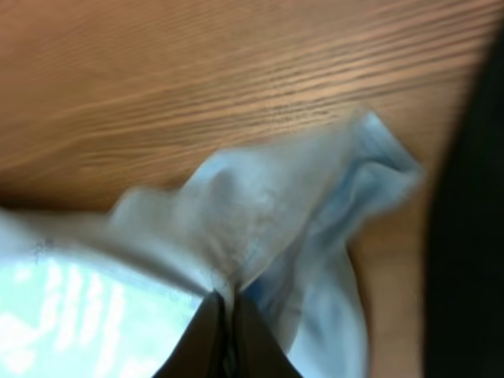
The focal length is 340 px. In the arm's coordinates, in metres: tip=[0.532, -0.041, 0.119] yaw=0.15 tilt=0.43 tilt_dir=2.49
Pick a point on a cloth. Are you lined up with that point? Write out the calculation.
Cloth: pixel (267, 206)
Spot straight below the gripper: (287, 225)
Gap right in the image: about -0.013 m
Gap up in the image: about 0.010 m
Image right, in the arm's axes = (cos(yaw), sin(yaw)) = (cos(0.15), sin(0.15)) = (0.989, 0.149)
Image up, in the arm's axes = (-sin(yaw), cos(yaw)) = (-0.149, 0.989)
Move = gap right * image right + gap up * image up = -0.013 * (0.989, 0.149) + 0.010 * (-0.149, 0.989) = (-0.014, 0.008) m
Target = tip + move = (0.532, -0.041) + (-0.014, 0.008) = (0.518, -0.033) m
Distance to move = sqrt((-0.014)^2 + 0.008^2) = 0.016 m
Lined up (within 0.02 m)? 0.016 < 0.02, so yes
